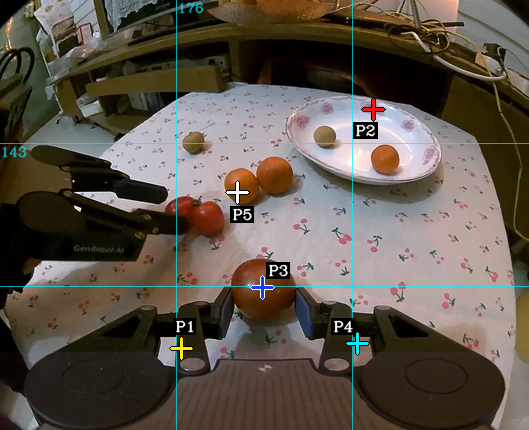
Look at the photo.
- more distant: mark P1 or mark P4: Mark P4
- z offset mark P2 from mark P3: 15.7 centimeters
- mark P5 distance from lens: 21.5 centimeters
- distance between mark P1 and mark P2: 34.1 centimeters
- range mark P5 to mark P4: 15.5 centimeters
